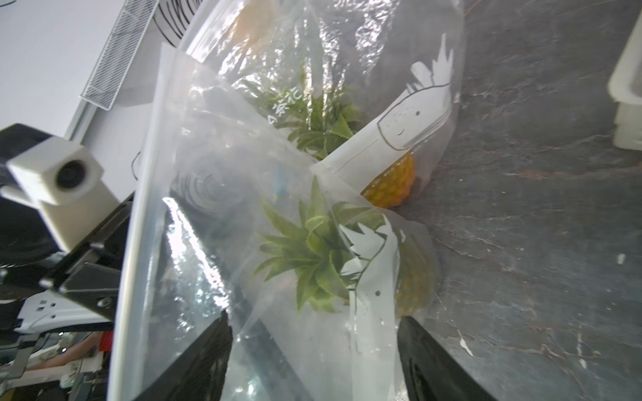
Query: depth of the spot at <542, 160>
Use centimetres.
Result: 24.7
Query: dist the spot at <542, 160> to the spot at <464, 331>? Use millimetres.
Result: 197
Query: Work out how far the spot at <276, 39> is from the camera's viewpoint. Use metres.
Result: 0.168
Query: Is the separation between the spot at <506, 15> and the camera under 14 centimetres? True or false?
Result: false
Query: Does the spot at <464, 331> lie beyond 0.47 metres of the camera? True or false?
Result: false
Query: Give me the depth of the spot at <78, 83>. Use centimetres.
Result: 52.5
